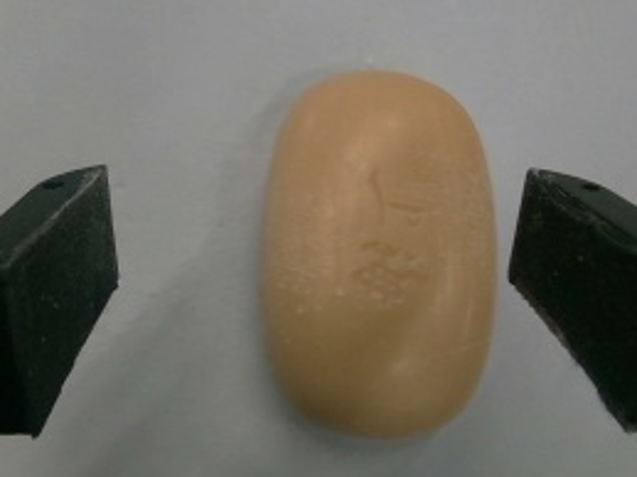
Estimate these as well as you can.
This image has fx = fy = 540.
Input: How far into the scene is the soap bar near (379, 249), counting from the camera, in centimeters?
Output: 12.4 cm
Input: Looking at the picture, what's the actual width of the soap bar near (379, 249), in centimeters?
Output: 5.7 cm
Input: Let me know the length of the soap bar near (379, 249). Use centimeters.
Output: 9.0 cm
